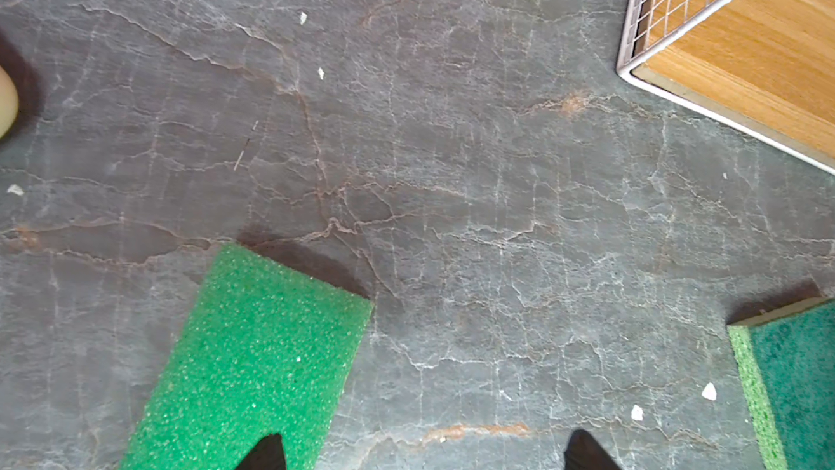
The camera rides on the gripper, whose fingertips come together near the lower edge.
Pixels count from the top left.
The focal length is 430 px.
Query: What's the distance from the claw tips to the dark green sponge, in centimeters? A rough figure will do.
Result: 27 cm
